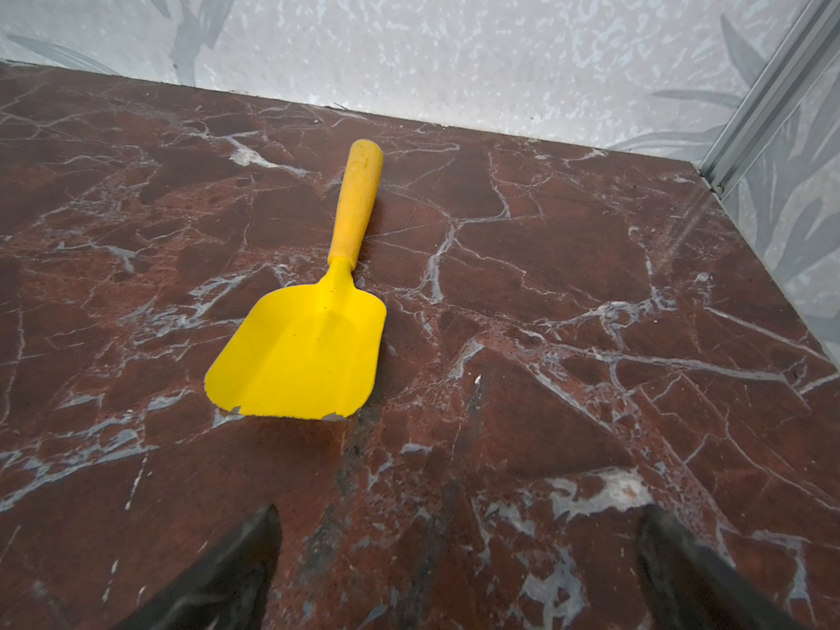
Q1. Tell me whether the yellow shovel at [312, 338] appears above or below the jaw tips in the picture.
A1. above

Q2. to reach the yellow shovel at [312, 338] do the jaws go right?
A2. no

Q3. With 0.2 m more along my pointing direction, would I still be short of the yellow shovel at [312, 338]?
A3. no

